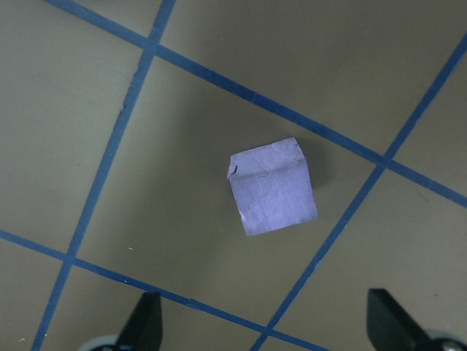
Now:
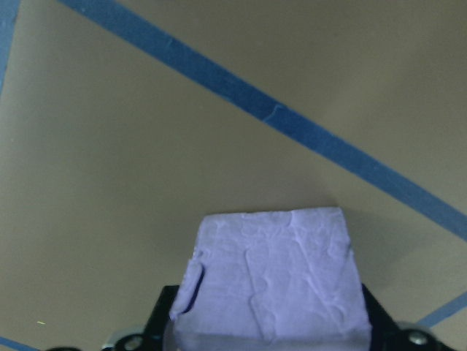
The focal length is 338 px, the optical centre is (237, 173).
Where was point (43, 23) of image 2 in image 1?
[160, 68]
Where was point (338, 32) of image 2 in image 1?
[278, 60]
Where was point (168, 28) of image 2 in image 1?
[212, 65]
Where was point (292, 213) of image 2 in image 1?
[272, 143]
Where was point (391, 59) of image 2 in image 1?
[300, 68]
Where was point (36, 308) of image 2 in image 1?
[132, 237]
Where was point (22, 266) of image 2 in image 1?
[128, 205]
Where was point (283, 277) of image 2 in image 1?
[270, 157]
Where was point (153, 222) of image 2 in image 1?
[204, 163]
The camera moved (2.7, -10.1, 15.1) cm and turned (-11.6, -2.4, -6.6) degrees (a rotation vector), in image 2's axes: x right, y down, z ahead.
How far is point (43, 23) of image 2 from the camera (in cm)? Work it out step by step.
Same point in image 1: (160, 68)
Lens distortion: small
With the camera's turn undone = (160, 68) rotated by (11.6, 2.4, 6.6) degrees = (186, -20)
Disparity in x = 186 - 43 = 143 px
Pixels from centre = 186 - 237 = -51 px
Depth = (focal length · move right - pixels from centre · move ahead) / disparity = (338 · 2.7 - (-51) · 15.1) / 143 = (912.6 - (-770.1)) / 143 = 1682.7 / 143 = 11.8 cm
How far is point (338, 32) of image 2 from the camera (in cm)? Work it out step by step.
Same point in image 1: (278, 60)
Lens distortion: small
With the camera's turn undone = (278, 60) rotated by (11.6, 2.4, 6.6) degrees = (315, -17)
Disparity in y = -17 - 32 = -49 px
Pixels from centre = -17 - 173 = -190 px
Depth = (focal length · move down - pixels from centre · move ahead) / disparity = (338 · (-10.1) - (-190) · 15.1) / (-49) = (-3413.8 - (-2869)) / (-49) = -544.8 / (-49) = 11.1 cm
